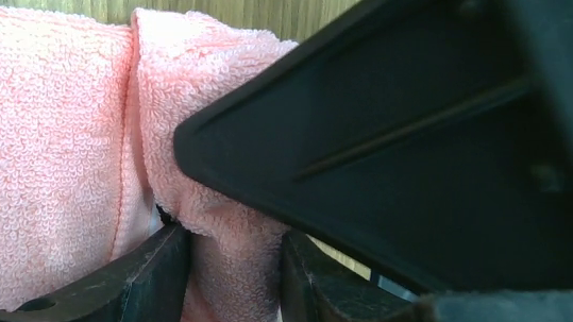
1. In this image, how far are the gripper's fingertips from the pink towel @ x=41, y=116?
2.8 in
